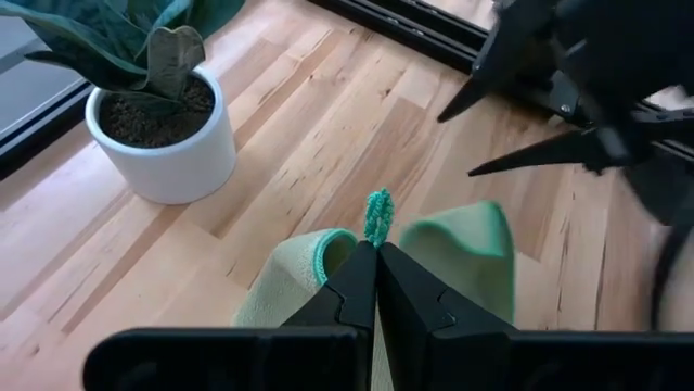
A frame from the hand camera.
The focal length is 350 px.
So which is further, pixel column 602, row 124 or pixel column 420, row 273?
Answer:
pixel column 602, row 124
Tell me the distance from the camera to pixel column 111, row 66. Give it in mm. Digits only.
Answer:
200
camera-to-pixel column 574, row 166 minus camera-to-pixel column 104, row 293, in mm? Digits only.
Answer:
131
